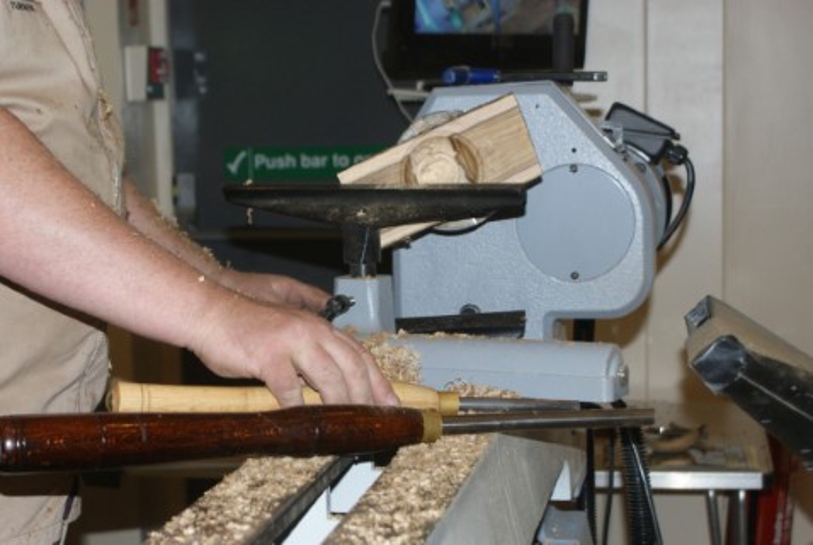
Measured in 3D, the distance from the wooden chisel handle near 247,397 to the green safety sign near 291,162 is 1.78m.
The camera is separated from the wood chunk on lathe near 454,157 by 2.02m.
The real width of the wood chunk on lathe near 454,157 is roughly 0.07m.
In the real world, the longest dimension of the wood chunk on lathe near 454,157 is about 0.21m.
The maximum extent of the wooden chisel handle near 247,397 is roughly 0.29m.
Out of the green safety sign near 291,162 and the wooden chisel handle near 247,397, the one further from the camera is the green safety sign.
